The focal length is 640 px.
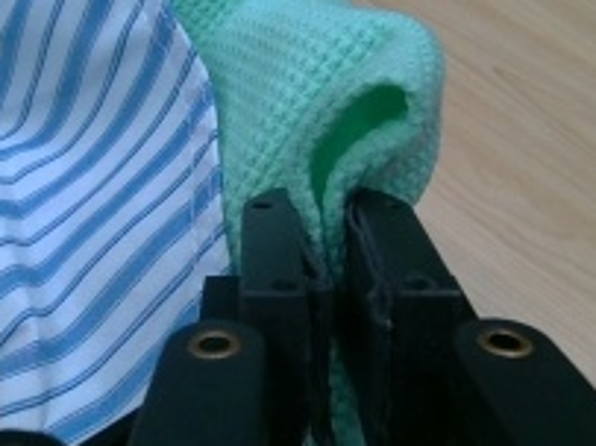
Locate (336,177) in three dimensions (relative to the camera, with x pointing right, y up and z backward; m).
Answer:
(0.006, 0.007, -0.098)

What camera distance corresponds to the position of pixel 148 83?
123 millimetres

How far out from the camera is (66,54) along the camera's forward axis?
130 millimetres

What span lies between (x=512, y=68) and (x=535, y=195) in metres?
0.081

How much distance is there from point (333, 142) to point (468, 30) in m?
0.283

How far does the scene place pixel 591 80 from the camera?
335mm

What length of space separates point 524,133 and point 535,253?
0.223 feet

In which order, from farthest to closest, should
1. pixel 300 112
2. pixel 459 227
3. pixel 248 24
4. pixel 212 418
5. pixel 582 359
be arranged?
pixel 459 227, pixel 582 359, pixel 248 24, pixel 300 112, pixel 212 418

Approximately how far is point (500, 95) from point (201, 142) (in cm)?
24.9

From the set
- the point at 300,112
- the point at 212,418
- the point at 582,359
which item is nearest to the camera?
the point at 212,418

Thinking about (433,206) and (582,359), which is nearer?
(582,359)

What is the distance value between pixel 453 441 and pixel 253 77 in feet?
0.212

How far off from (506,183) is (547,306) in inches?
2.40

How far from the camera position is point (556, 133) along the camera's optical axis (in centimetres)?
31.4

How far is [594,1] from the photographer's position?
1.214ft

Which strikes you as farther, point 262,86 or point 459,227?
point 459,227

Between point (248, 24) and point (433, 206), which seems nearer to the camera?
point (248, 24)

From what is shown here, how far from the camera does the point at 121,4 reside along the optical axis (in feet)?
0.403

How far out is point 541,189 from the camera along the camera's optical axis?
0.967ft

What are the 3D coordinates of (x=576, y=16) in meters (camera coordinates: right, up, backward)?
(0.157, 0.117, -0.362)

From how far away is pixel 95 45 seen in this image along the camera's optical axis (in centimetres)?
12.7

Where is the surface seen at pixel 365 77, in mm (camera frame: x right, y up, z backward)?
(10, 21, -94)

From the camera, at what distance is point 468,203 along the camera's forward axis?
288 millimetres
